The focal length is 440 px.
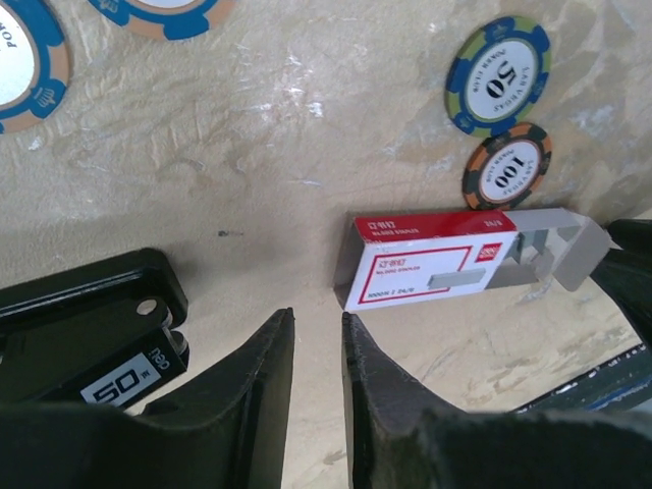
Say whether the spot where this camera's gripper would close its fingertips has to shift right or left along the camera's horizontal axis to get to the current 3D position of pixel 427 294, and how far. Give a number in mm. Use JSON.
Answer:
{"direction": "right", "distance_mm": 45}

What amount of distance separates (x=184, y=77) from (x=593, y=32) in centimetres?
13.8

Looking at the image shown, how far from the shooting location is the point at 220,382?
0.087 m

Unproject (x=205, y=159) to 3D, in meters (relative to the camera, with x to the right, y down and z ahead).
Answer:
(-0.036, -0.025, 0.132)

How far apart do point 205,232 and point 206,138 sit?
0.034 metres

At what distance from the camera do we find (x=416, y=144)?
0.503 feet

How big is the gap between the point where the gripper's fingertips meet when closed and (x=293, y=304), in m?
0.035

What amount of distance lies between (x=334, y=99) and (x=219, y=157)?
39mm

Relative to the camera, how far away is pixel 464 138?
15.8 centimetres

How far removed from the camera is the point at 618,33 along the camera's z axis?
0.152 m

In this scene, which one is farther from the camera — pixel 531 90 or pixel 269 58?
pixel 531 90

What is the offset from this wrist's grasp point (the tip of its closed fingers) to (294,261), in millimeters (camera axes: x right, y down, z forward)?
(-9, -19, 20)

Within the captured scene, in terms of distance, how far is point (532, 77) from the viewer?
0.487 feet

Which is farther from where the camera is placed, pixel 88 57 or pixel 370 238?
pixel 370 238

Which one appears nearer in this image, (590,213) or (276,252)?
(276,252)

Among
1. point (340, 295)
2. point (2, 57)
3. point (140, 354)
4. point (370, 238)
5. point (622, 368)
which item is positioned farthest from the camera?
point (622, 368)

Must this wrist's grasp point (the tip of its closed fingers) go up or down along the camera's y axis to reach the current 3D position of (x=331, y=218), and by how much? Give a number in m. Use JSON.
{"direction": "up", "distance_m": 0.035}

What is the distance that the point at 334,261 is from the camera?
0.573ft

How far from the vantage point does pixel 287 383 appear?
0.434 feet

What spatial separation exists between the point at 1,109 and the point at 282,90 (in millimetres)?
69

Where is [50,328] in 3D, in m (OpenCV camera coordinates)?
(-0.082, 0.025, 0.131)

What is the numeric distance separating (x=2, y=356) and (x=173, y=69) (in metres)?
0.102

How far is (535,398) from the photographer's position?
333 millimetres

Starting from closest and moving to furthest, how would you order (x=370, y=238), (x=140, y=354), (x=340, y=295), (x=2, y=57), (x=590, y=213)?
(x=2, y=57) < (x=140, y=354) < (x=370, y=238) < (x=340, y=295) < (x=590, y=213)

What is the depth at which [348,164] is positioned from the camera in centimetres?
14.9

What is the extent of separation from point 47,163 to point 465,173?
13.8cm

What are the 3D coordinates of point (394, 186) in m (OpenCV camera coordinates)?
(0.026, -0.021, 0.162)
